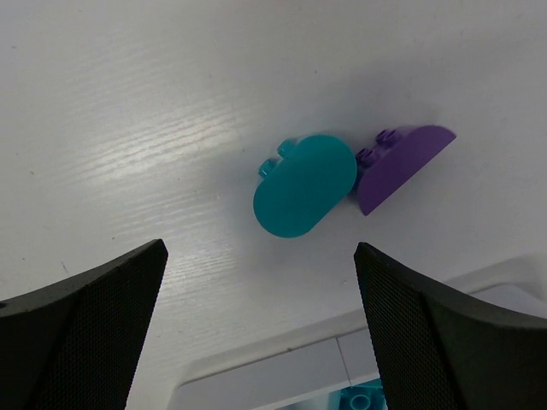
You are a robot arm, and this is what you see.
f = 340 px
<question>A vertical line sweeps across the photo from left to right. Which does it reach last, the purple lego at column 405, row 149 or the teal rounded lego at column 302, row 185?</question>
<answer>The purple lego</answer>
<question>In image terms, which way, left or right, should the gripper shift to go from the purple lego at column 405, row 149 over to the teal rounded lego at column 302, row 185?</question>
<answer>Left</answer>
